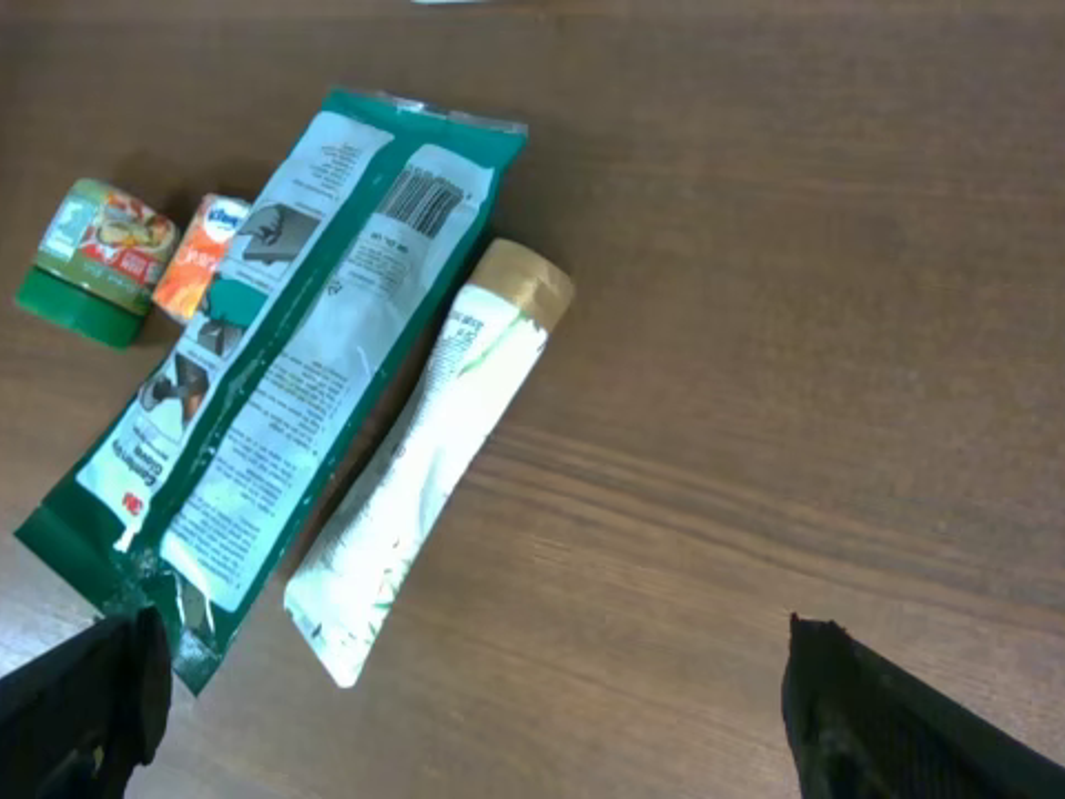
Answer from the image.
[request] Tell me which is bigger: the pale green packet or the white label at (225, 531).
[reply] pale green packet
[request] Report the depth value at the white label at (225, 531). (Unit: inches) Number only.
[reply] 12.9
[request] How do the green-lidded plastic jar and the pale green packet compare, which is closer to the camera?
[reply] pale green packet
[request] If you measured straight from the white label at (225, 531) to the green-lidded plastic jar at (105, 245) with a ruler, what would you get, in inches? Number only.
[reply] 7.3
